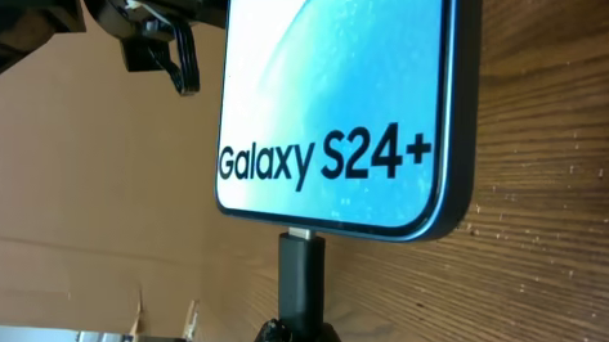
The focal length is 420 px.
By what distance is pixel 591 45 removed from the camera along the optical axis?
0.590 feet

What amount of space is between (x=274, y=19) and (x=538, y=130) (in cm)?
15.5

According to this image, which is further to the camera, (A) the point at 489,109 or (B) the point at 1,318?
(B) the point at 1,318

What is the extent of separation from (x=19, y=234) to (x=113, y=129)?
0.24 metres

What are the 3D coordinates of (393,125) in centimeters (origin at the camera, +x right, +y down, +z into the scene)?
(1.4, -0.7, 6.4)

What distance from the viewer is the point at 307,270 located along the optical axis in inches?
3.29

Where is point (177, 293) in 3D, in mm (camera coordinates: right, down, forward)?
(-256, 248, 831)

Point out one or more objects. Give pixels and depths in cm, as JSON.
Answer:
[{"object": "charger", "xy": [301, 269], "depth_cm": 8.4}]

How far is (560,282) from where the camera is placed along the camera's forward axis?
169 mm

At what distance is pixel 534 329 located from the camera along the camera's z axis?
0.573 ft

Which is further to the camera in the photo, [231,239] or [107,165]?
[107,165]

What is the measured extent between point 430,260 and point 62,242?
2.376ft

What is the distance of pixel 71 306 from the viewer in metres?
0.75

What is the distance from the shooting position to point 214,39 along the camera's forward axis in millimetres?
878

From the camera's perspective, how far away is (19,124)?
29.16 inches

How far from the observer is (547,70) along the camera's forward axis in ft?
0.65

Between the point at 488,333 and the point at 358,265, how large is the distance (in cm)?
13.0

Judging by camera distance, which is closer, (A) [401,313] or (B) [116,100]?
(A) [401,313]
